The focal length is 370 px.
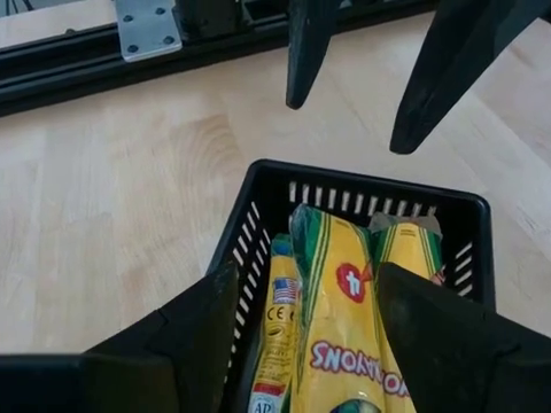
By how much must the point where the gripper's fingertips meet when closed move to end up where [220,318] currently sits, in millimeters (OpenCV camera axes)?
(-21, 5, -26)

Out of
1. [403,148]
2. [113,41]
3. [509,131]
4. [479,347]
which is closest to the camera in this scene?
[479,347]

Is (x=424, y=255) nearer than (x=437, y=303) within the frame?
No

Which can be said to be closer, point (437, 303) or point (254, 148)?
point (437, 303)

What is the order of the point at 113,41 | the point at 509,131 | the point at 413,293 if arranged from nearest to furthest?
the point at 413,293 < the point at 509,131 < the point at 113,41

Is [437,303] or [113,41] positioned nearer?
[437,303]

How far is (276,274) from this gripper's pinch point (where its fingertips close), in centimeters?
6.2

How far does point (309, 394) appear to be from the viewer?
0.122 m

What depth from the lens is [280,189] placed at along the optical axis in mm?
188

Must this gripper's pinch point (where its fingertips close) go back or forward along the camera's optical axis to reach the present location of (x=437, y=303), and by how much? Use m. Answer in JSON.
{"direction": "back", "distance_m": 0.032}

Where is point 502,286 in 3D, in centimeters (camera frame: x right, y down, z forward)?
(11.8, 4.2, 19.3)

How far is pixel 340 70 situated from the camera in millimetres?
307

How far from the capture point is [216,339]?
8.1 cm

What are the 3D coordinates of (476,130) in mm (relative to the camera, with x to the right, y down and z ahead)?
(140, -53, 259)

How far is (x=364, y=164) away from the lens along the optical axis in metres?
0.247

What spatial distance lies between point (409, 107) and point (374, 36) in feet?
0.849

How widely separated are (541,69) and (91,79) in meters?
0.357

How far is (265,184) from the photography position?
18.5 cm

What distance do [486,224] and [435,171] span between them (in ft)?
0.295

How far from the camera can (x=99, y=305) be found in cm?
19.8

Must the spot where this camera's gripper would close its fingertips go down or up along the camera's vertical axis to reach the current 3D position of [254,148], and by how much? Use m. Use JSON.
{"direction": "up", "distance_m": 0.061}

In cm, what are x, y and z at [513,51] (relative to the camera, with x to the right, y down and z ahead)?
(19.8, -13.0, 31.1)

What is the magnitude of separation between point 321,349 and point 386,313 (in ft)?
0.125

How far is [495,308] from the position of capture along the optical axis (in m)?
0.139

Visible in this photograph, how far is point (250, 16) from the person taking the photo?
1.063ft

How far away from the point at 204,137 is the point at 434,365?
0.226 meters

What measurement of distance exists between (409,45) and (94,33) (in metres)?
0.272
